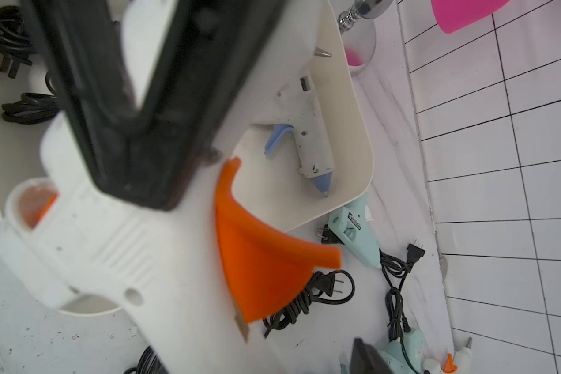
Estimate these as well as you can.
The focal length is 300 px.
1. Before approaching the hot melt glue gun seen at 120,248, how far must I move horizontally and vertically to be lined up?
Left: 4.0 cm, up: 4.2 cm.
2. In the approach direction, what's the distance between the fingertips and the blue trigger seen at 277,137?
30.6 cm.
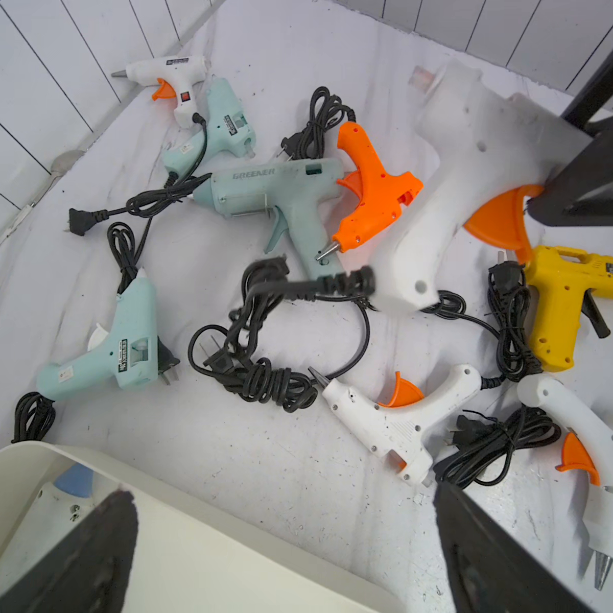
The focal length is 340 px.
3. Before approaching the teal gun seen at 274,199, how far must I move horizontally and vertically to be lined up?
Left: 0.1 cm, up: 2.3 cm.
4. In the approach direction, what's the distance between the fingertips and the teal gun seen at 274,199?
28.8 cm.
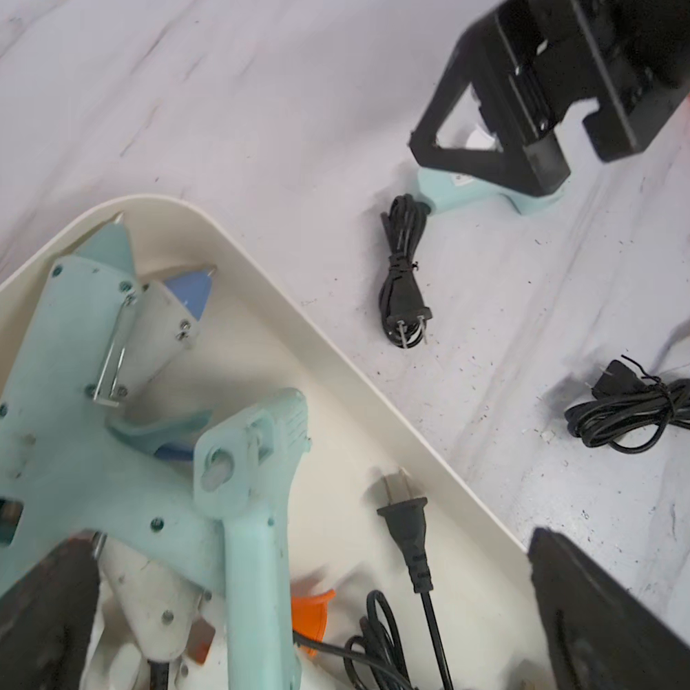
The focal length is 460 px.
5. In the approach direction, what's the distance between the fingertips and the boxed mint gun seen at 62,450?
8.3 cm.
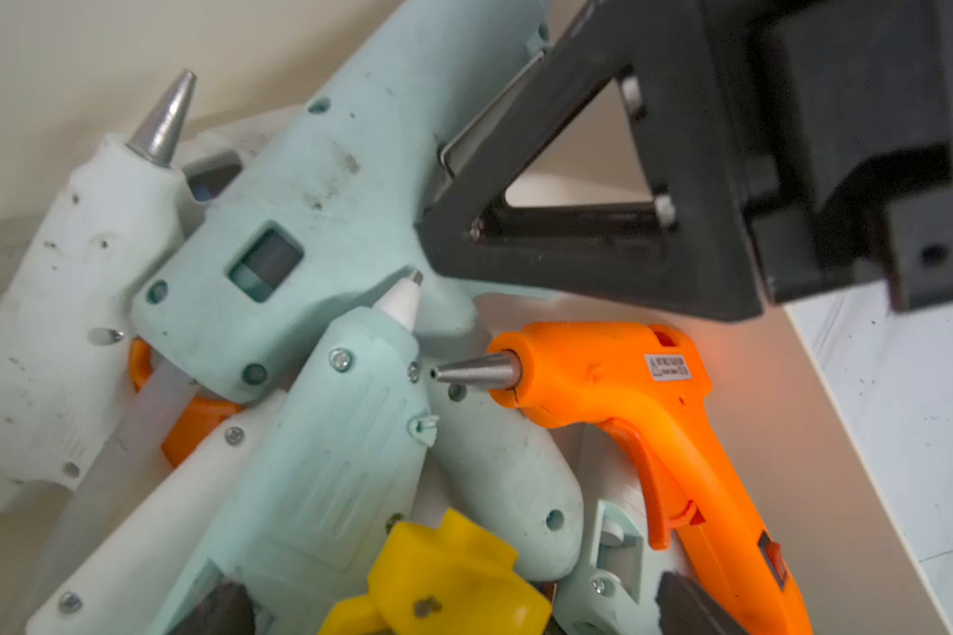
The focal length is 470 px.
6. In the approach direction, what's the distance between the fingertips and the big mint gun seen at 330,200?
5.6 cm.
